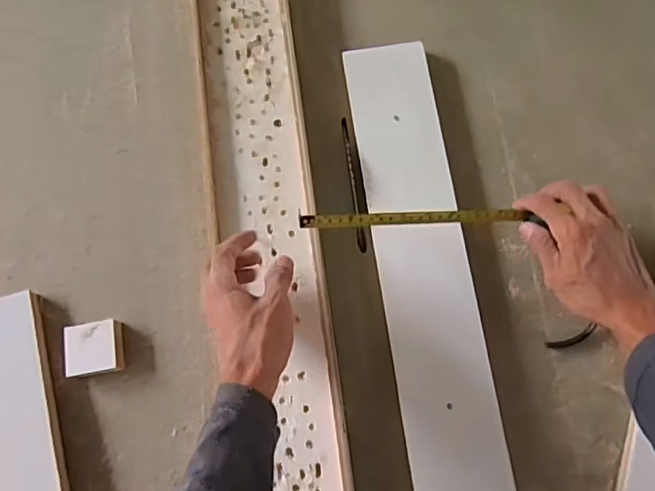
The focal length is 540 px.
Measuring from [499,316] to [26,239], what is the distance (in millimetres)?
518

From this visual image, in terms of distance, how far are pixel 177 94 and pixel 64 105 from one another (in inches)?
5.29

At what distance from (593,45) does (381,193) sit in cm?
31.8

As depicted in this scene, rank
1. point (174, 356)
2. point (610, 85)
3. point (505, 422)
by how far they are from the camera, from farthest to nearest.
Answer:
1. point (610, 85)
2. point (174, 356)
3. point (505, 422)

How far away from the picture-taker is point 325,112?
627 millimetres

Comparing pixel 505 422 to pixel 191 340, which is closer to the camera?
pixel 505 422

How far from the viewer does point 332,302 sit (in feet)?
1.866

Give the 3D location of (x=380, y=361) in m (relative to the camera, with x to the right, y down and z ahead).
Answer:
(0.054, 0.118, 0.541)

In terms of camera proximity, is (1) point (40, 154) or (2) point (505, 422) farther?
(1) point (40, 154)

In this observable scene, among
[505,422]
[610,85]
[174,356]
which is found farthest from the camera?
[610,85]

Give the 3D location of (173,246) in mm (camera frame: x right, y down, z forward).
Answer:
(-164, 1, 587)

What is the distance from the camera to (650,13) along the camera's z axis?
0.633 meters

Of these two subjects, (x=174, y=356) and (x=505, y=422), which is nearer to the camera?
(x=505, y=422)

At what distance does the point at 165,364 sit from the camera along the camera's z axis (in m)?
0.559

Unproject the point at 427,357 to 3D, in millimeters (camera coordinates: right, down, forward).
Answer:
(99, 110, 523)

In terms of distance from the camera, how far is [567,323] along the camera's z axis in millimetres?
537

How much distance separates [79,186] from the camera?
62.2 centimetres

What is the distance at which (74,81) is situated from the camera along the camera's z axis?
65.4cm

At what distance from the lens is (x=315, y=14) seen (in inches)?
25.84

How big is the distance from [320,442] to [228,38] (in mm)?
456

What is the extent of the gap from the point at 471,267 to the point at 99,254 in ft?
1.315

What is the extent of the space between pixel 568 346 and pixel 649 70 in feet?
1.124

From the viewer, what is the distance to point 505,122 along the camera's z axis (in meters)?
0.609
